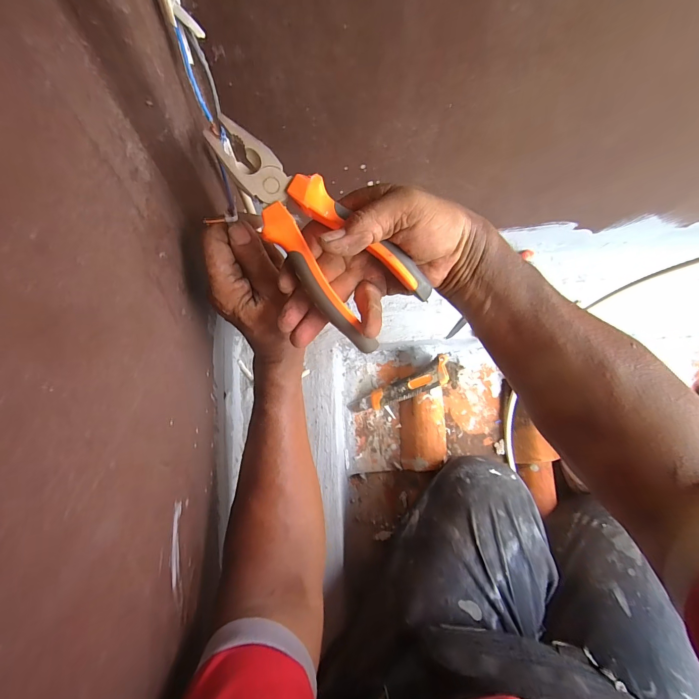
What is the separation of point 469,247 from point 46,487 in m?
0.291

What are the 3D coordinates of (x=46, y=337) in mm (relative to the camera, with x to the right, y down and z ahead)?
(-135, -6, 153)

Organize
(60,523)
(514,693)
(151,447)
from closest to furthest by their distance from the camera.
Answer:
(60,523) → (151,447) → (514,693)

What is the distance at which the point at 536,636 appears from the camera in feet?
1.289

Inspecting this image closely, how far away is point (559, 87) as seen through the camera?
0.936ft

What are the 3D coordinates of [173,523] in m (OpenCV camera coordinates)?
(-0.138, 0.137, 0.270)

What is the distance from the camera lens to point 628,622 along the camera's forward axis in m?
0.378

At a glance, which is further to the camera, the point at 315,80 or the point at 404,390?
the point at 404,390

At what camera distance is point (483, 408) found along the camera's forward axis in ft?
1.894

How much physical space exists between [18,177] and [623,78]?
416mm

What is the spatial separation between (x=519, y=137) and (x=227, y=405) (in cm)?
42.1

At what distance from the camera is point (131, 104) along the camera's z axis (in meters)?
0.212

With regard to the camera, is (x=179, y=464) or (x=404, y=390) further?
(x=404, y=390)

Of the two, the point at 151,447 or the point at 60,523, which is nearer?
the point at 60,523

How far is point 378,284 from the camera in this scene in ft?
0.954

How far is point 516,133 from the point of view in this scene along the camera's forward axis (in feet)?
1.059

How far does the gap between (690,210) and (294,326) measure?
1.796ft

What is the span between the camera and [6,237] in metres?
0.136

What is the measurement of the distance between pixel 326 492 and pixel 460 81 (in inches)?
18.39

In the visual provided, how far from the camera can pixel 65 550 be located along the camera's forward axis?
0.524ft

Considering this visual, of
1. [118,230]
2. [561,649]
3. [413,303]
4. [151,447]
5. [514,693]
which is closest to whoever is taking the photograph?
[118,230]

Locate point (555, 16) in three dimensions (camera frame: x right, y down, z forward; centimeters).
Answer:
(14.0, -22.7, 23.4)

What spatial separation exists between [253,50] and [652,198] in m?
0.479
